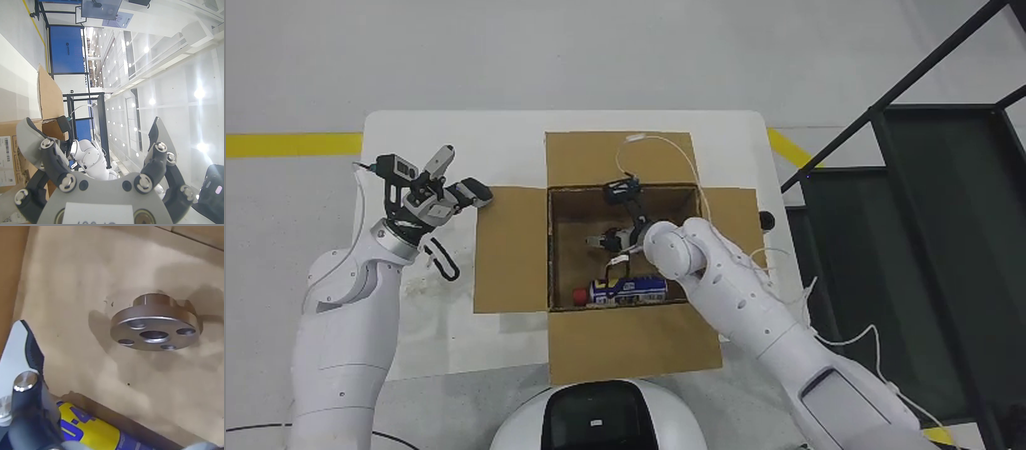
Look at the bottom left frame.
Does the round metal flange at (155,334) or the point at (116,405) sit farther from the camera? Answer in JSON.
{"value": "point at (116,405)"}
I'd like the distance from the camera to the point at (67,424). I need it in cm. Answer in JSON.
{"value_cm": 18.2}
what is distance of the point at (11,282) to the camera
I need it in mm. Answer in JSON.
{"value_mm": 197}
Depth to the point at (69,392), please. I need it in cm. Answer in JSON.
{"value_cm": 22.4}
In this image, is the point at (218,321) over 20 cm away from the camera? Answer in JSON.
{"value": false}
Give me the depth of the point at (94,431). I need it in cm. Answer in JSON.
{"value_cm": 17.8}
